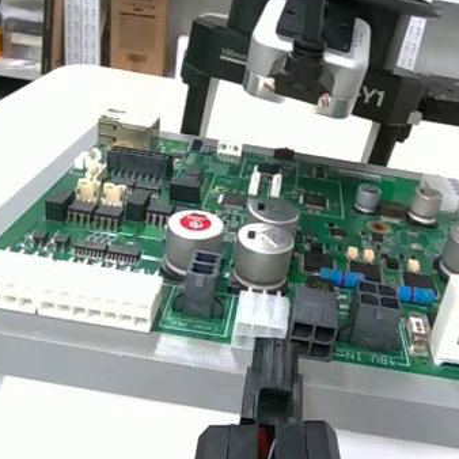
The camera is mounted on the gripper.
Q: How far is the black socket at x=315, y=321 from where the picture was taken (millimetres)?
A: 138 millimetres.
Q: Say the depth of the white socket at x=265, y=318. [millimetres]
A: 142 millimetres.
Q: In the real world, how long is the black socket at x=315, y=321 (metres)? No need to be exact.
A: 0.02 metres.
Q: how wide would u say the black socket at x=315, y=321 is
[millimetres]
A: 12 millimetres.
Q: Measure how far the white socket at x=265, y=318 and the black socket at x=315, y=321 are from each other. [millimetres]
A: 14 millimetres.
